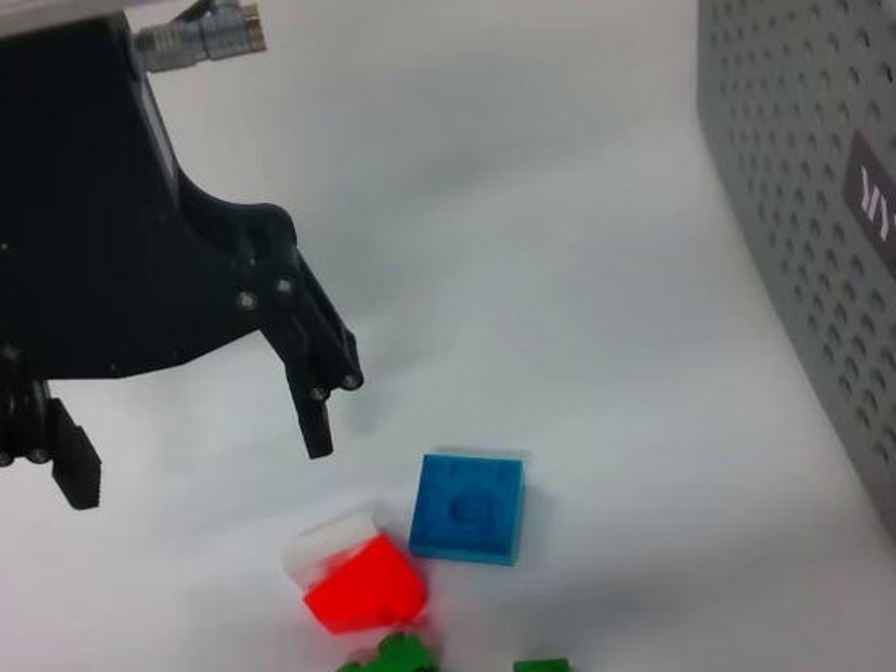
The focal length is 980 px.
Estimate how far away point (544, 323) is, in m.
0.33
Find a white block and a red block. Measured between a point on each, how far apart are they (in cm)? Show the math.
White block: pixel (328, 544), depth ≈ 30.0 cm
Red block: pixel (374, 590), depth ≈ 29.0 cm
Difference in the image plane ≈ 1.8 cm
Depth difference = 30.0 - 29.0 = 1.0 cm
Straight-line distance = sqrt(difference in the image plane^2 + depth difference^2) = sqrt(1.8^2 + 1.0^2) = 2.1 cm
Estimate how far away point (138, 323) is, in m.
0.22
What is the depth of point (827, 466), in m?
0.29
